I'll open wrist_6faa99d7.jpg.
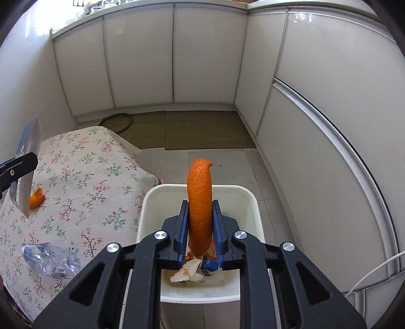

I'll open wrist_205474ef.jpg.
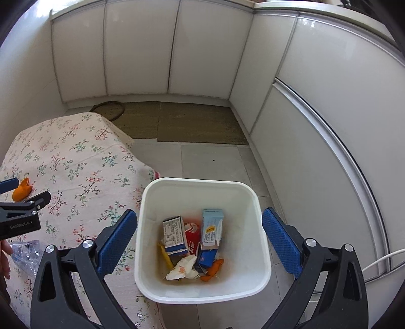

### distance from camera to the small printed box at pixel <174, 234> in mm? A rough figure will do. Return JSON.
{"value_mm": 377}

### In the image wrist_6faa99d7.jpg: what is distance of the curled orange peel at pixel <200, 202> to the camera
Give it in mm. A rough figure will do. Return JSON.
{"value_mm": 105}

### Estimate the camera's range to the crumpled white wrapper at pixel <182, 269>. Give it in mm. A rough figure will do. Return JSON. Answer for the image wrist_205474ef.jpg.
{"value_mm": 319}

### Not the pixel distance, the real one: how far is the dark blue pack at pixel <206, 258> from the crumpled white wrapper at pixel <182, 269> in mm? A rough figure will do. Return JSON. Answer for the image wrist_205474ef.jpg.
{"value_mm": 93}

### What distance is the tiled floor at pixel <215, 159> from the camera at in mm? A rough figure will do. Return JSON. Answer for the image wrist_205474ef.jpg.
{"value_mm": 718}

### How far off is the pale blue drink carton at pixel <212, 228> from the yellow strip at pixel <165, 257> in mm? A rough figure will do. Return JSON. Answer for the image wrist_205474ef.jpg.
{"value_mm": 142}

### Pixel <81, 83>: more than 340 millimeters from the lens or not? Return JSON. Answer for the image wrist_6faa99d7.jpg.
{"value": true}

